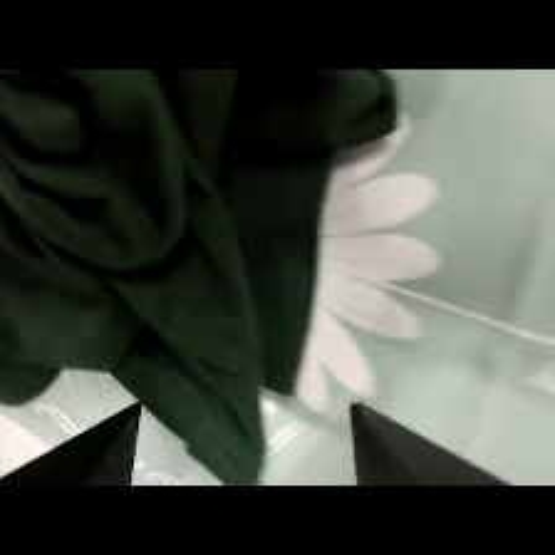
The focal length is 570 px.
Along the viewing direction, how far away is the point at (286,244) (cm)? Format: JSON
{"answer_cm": 18.2}
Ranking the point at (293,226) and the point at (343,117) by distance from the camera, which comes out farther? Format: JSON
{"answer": "point at (293,226)"}
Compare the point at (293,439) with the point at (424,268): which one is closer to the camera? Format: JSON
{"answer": "point at (424,268)"}
